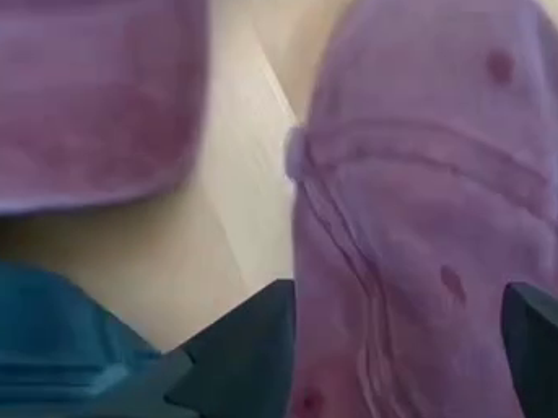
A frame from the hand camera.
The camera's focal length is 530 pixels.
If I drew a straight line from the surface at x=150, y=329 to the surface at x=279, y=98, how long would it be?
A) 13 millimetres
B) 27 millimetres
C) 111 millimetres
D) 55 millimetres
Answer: C
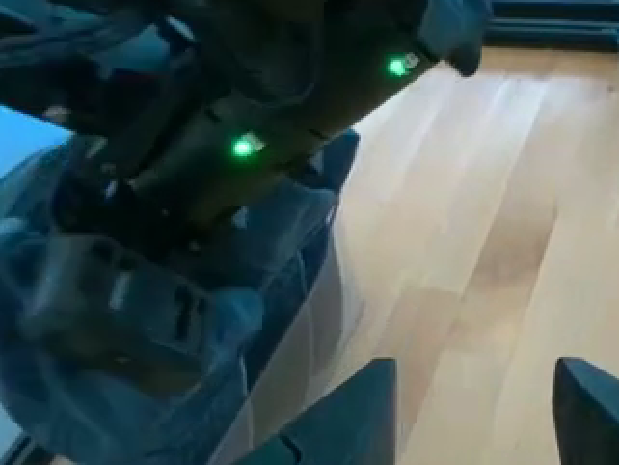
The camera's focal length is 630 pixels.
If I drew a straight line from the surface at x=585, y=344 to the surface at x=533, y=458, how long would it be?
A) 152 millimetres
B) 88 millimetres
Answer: B
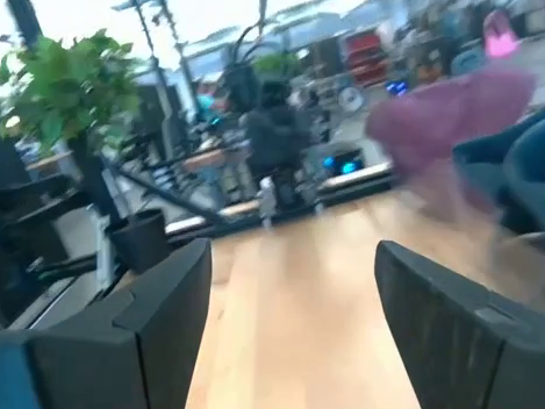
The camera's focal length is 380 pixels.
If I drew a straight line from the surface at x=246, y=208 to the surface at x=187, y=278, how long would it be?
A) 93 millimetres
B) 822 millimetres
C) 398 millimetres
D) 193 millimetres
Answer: B
